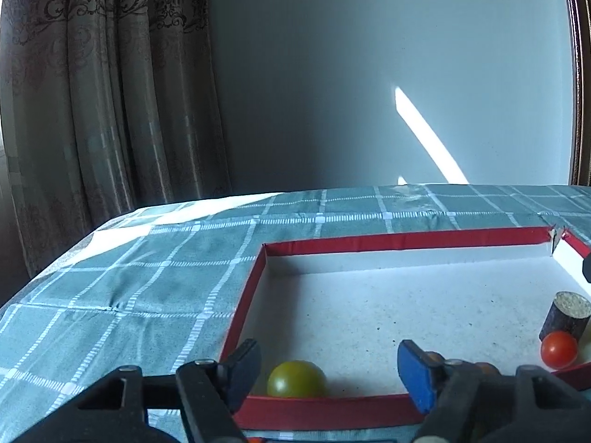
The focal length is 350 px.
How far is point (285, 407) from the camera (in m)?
0.168
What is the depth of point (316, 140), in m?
1.162
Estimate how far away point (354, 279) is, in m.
0.326
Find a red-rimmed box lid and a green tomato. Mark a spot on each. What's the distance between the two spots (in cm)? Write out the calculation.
Red-rimmed box lid: pixel (331, 412), depth ≈ 17.0 cm
Green tomato: pixel (296, 379), depth ≈ 18.1 cm
Gap in the image plane ≈ 2.4 cm
Depth gap = 18.1 - 17.0 = 1.1 cm
Distance = sqrt(gap in the image plane^2 + depth gap^2) = sqrt(2.4^2 + 1.1^2) = 2.6 cm
